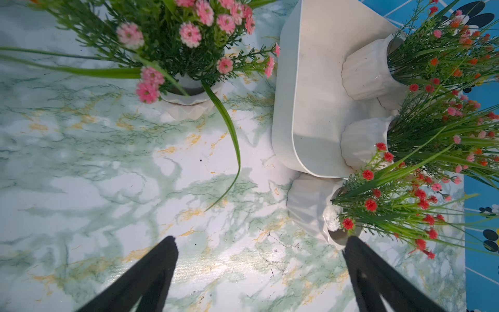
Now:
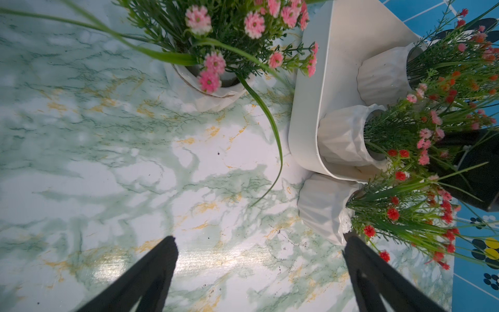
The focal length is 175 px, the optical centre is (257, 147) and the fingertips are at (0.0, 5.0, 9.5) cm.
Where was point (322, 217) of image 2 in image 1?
[308, 216]
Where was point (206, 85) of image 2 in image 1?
[144, 96]
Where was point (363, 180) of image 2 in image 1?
[346, 177]
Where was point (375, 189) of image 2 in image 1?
[356, 184]
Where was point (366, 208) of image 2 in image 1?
[350, 203]
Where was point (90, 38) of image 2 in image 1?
[67, 60]
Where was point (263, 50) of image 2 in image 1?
[214, 57]
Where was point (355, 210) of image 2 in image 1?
[342, 207]
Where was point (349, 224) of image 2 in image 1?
[337, 221]
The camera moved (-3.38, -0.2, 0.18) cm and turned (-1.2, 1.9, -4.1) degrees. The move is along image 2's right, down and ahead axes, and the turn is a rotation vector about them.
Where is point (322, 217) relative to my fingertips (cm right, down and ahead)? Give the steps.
In image 1: (308, 216)
Lens distortion: small
Without the rotation = (308, 216) rotated by (1.2, -1.9, 4.1) degrees = (297, 214)
Shift in x = 297 − 322 = -25 px
Pixels from centre = 297 − 257 = 40 px
Depth = (focal length × move right − pixels from centre × move ahead) / shift = (175 × (-3.38) − 40 × 0.18) / (-25) = (-591.5 − 7.2) / (-25) = -598.7 / (-25) = 23.9 cm
Right of the camera ≈ 9.0 cm
Down from the camera ≈ 9.0 cm
Offset = (right, down, depth) − fingertips = (9.0, 9.0, 23.9) − (0.0, 5.0, 9.5) = (9.0, 4.0, 14.4) cm
Would the fingertips close on that exact spot? no
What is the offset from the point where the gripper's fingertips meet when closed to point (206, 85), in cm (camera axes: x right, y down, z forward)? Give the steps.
In image 1: (144, 96)
Lens distortion: small
Without the rotation = (144, 96) rotated by (1.2, -1.9, 4.1) degrees = (139, 82)
Shift in x = 139 − 206 = -67 px
Pixels from centre = 139 − 257 = -118 px
Depth = (focal length × move right − pixels from centre × move ahead) / shift = (175 × (-3.38) − (-118) × 0.18) / (-67) = (-591.5 − (-21.24)) / (-67) = -570.26 / (-67) = 8.5 cm
Right of the camera ≈ -2.5 cm
Down from the camera ≈ -2.8 cm
Offset = (right, down, depth) − fingertips = (-2.5, -2.8, 8.5) − (0.0, 5.0, 9.5) = (-2.5, -7.8, -1.0) cm
Would the fingertips close on that exact spot? no
